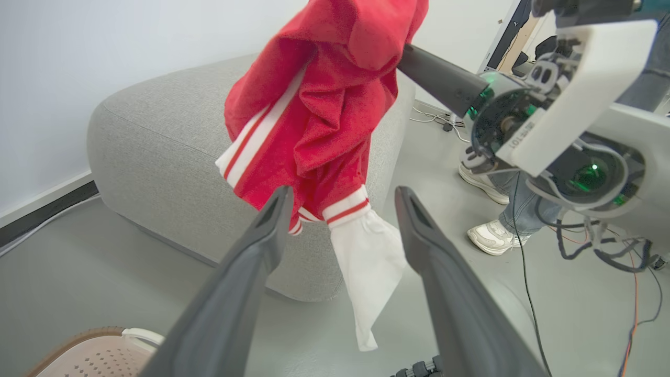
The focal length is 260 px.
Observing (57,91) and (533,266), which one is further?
(533,266)

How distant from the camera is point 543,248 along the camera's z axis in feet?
2.680

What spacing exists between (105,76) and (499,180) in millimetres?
1164

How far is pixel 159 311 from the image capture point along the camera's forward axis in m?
0.435

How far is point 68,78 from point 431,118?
1.472 meters

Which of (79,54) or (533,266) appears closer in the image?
(79,54)

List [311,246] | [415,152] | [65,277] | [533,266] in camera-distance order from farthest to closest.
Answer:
[415,152] → [533,266] → [65,277] → [311,246]

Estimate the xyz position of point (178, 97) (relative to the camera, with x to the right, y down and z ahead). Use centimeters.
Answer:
(-25.5, -13.8, 41.5)

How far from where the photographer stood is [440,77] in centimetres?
17.6

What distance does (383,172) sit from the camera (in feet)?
1.499

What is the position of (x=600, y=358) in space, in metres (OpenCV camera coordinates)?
(0.629, 0.420, 0.552)

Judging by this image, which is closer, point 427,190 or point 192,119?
point 192,119

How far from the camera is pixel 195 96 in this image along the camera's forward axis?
1.391ft

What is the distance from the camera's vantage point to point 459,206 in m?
0.887

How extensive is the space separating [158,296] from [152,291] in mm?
16

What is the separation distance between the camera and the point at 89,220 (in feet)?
1.713

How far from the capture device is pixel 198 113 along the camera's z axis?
39.5cm

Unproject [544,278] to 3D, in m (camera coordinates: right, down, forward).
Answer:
(0.608, 0.282, 0.714)

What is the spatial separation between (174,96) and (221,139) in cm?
13.5

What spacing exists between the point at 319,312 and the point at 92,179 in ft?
1.898

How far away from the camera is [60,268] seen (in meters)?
0.437

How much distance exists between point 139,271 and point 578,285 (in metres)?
1.127

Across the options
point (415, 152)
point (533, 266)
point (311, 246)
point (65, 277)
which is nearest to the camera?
point (311, 246)
